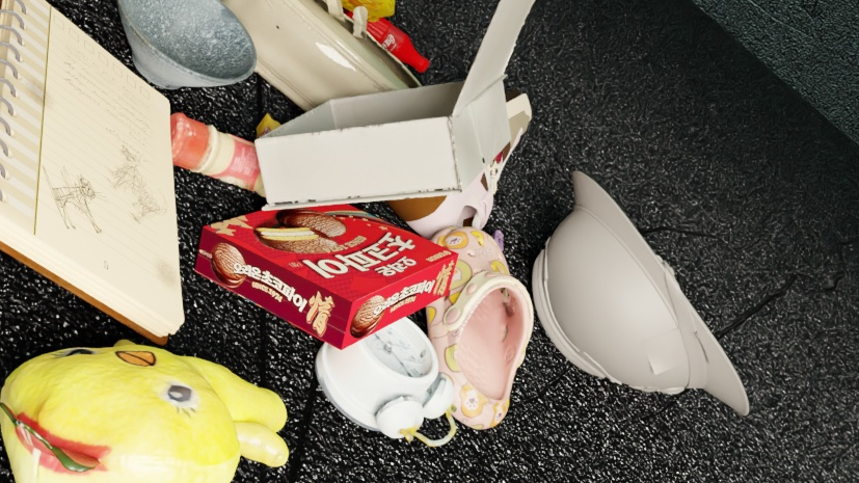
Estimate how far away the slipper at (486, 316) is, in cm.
80.5
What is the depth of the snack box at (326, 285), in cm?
71.8
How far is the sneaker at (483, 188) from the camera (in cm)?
98.8
